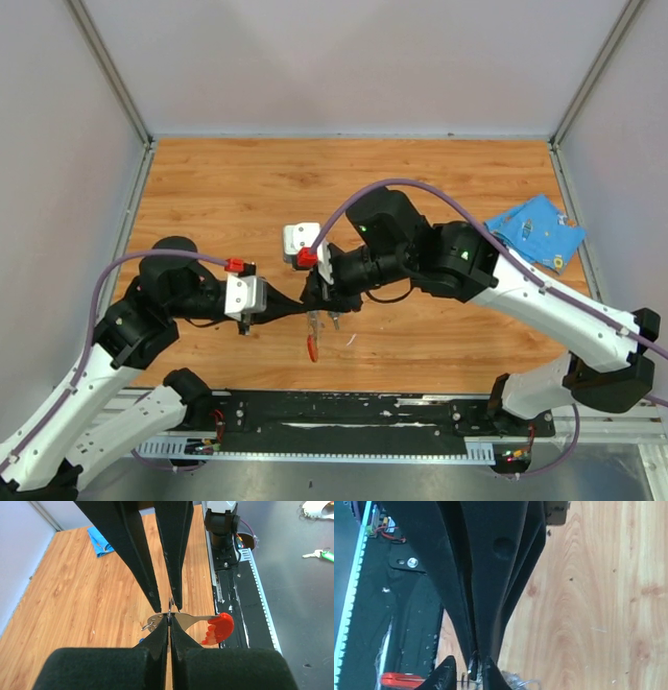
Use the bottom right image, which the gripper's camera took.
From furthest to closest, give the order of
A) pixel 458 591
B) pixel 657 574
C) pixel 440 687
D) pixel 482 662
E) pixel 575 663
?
pixel 657 574 > pixel 575 663 > pixel 482 662 > pixel 458 591 > pixel 440 687

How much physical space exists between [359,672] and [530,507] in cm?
38.7

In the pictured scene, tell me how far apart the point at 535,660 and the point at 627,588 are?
0.17m

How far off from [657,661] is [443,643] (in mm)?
288

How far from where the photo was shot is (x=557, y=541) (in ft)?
1.69

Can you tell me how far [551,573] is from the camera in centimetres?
50.2

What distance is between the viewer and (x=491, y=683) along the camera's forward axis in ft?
0.35

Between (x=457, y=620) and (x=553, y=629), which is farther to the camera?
(x=553, y=629)

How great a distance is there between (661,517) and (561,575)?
177mm

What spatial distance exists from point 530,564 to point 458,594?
54 mm

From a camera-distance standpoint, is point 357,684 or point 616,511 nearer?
point 357,684

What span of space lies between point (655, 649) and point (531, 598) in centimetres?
18.2

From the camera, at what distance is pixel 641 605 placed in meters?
0.50

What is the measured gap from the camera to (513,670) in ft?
1.52

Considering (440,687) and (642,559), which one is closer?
(440,687)

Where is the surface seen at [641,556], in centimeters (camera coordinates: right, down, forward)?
(19.9, -5.4, 51.9)

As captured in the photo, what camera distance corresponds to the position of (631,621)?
49.4 cm

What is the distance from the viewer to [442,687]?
10.9cm

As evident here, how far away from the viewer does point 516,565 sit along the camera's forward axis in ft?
0.50

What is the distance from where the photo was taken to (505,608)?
174mm

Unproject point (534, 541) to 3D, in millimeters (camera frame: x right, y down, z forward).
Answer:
(16, -26, 174)

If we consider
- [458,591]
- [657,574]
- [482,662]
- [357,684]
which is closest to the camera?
[458,591]

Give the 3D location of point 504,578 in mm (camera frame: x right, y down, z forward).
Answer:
(1, -6, 130)
